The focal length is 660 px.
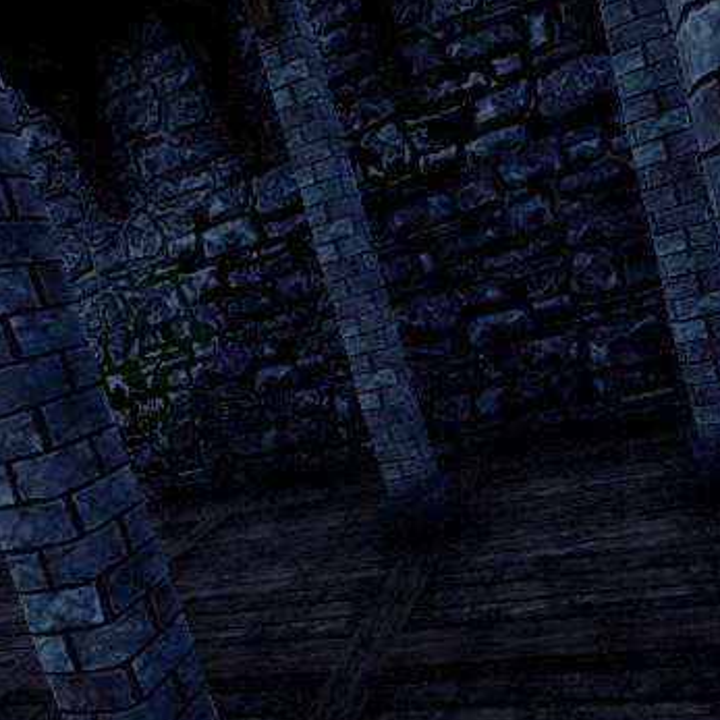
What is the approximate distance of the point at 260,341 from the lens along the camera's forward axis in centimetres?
854

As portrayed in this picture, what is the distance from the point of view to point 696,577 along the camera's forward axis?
12.3 ft

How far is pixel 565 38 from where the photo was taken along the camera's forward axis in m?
6.62

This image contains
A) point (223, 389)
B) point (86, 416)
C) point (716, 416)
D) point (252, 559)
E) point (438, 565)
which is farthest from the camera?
point (223, 389)

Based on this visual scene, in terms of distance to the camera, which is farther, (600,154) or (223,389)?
(223,389)

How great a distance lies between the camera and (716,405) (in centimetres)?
446

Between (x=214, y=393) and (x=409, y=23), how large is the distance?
510 cm

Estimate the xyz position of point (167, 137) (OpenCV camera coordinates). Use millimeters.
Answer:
(-2399, -2798, 8453)

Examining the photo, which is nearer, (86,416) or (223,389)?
(86,416)

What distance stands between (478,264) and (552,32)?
2458 mm

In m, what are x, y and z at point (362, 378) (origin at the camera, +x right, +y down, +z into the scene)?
(0.03, 0.14, 5.36)

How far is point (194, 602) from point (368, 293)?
296cm

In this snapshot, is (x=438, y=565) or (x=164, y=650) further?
(x=438, y=565)

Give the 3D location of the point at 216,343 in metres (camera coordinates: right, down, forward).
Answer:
(-1.86, -0.23, 8.83)

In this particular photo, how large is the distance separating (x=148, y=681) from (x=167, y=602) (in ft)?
0.88

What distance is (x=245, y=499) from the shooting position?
26.9 feet

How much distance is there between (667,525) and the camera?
4.45 m

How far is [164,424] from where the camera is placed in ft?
30.9

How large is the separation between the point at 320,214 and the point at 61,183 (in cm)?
557

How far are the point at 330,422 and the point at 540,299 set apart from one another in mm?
2904

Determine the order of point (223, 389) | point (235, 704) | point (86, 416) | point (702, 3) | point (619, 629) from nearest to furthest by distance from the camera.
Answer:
point (702, 3)
point (86, 416)
point (619, 629)
point (235, 704)
point (223, 389)

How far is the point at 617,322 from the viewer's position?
648 centimetres

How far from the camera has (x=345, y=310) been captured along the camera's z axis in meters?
5.30
